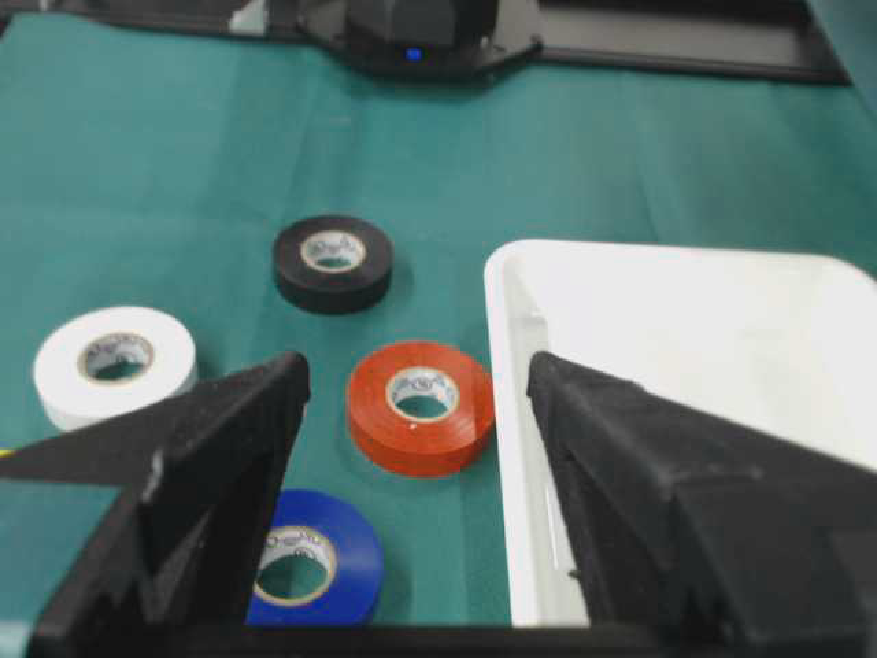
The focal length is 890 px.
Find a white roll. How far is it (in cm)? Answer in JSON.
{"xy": [141, 342], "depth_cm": 45.3}
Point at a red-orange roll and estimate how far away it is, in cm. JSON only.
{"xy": [406, 444], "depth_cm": 41.7}
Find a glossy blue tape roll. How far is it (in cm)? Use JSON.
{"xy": [318, 527], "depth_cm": 38.3}
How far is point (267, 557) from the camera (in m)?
0.385
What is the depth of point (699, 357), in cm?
50.2
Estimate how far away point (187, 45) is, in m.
0.726
